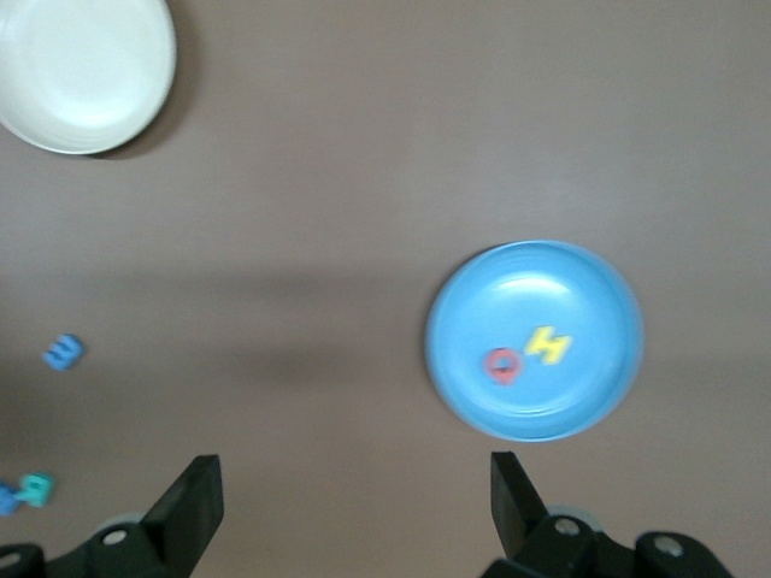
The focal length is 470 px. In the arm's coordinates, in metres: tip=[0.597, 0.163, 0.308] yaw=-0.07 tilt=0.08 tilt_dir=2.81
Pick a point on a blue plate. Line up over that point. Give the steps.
Blue plate: pixel (534, 331)
Spot straight below the gripper: (397, 319)
Error right in the image ~ 0.134 m
Error up in the image ~ -0.012 m
Image right, in the arm's axes = (cos(yaw), sin(yaw)) = (cos(-0.07), sin(-0.07)) = (0.998, -0.070)
Image up, in the arm's axes = (-sin(yaw), cos(yaw)) = (0.070, 0.998)
Move = error right * image right + error up * image up = 0.134 * (0.998, -0.070) + (-0.012) * (0.070, 0.998) = (0.133, -0.021) m
Target = tip + move = (0.597, 0.163) + (0.133, -0.021) = (0.730, 0.142) m
Length of the move = sqrt(0.133**2 + (-0.021)**2) = 0.135 m
Lined up already (within 0.02 m)? 0.135 >= 0.02, so no
